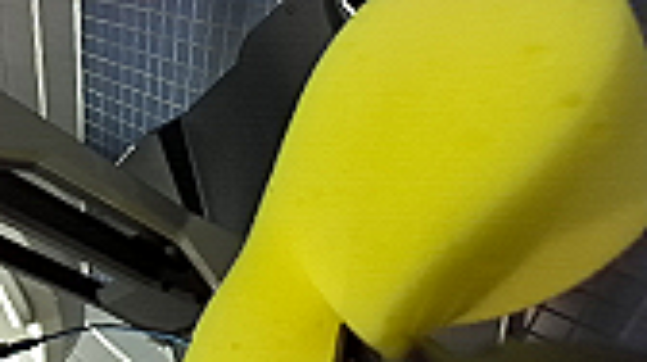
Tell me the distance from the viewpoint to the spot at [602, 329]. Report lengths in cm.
49.5 cm.
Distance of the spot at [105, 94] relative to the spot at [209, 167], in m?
0.728 m.
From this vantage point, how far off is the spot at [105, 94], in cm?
100.2 cm.
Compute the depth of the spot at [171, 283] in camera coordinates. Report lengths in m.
0.295 m.
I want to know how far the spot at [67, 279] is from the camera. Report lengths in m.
0.315 m.
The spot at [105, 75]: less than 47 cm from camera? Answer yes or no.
No.
